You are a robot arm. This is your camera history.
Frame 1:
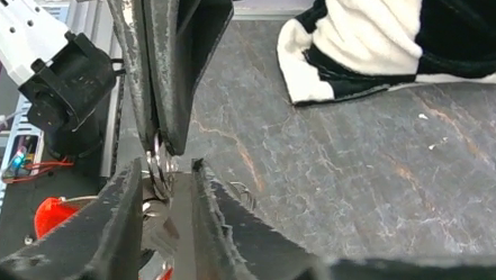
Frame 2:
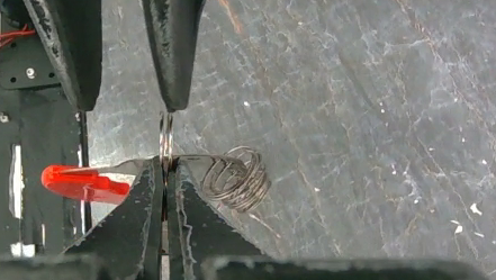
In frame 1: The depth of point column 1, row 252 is 47 cm.
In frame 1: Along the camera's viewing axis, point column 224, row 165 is 57 cm out.
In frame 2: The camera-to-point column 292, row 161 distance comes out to 47 cm.
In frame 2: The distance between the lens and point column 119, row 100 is 48 cm.
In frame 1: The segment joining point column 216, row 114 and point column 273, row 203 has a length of 14 cm.
